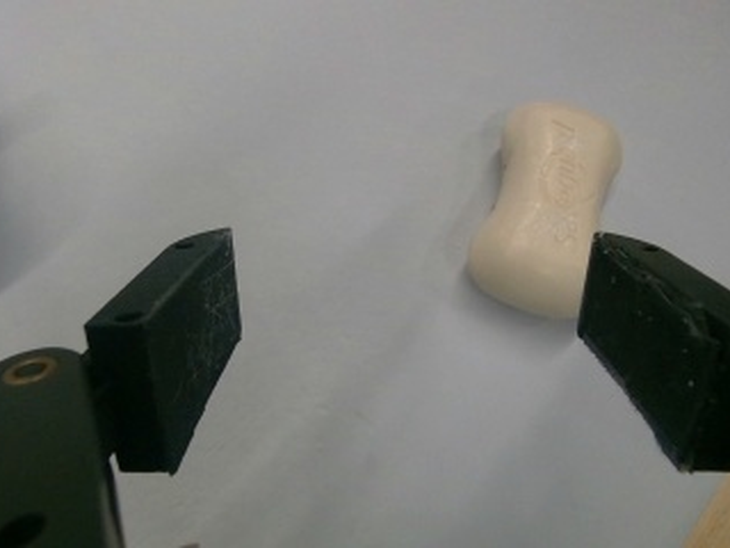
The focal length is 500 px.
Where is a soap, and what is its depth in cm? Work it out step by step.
Position in the image: (562, 142)
Opposite edges: (499, 194), (597, 222)
Span in pixels = √((597 − 499)² + (222 − 194)²) = 102 px
Real span ≈ 3.7 cm
Depth = focal length × real span / span in pixels = 500 × 3.7 / 102 = 18.1 cm
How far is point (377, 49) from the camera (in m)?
0.24
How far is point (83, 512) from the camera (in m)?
0.05
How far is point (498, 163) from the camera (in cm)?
22.4
